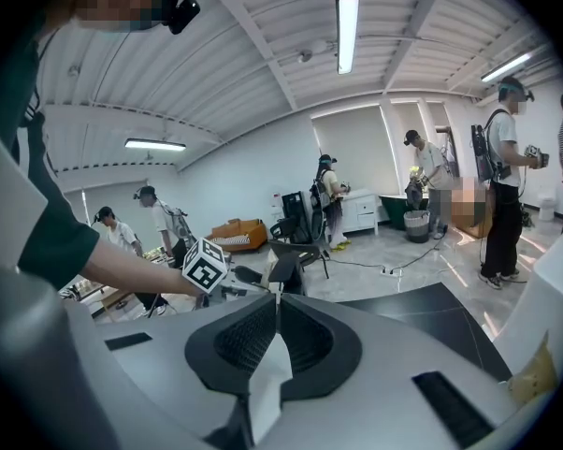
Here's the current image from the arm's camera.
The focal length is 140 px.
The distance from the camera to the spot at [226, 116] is 220.4 cm.
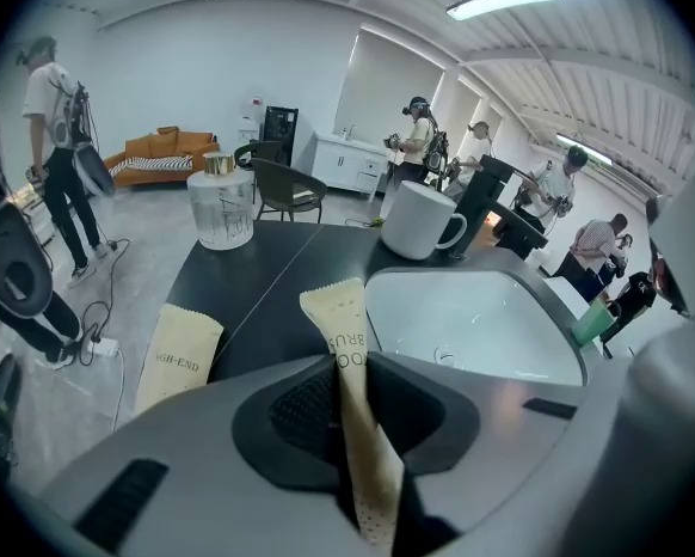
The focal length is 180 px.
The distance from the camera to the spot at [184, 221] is 125.1 cm.
